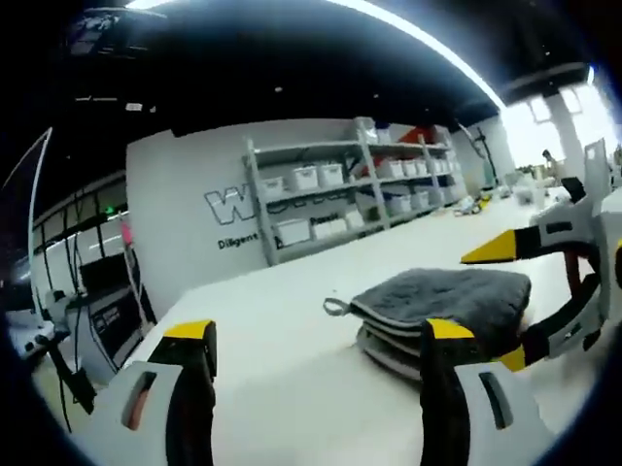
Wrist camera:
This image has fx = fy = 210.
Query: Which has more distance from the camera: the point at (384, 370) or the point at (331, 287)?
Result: The point at (331, 287)
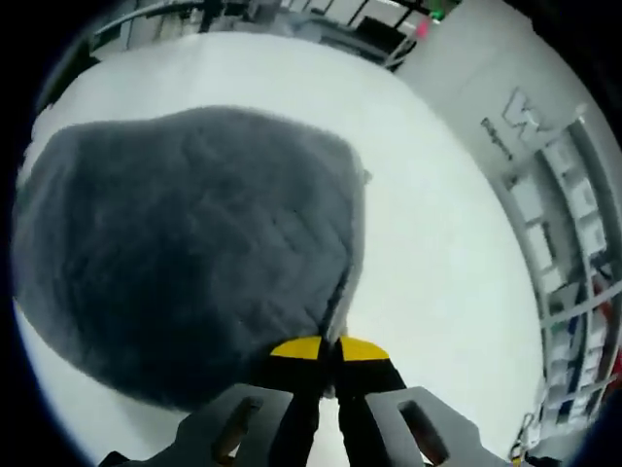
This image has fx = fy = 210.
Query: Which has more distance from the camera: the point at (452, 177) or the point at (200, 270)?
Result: The point at (452, 177)
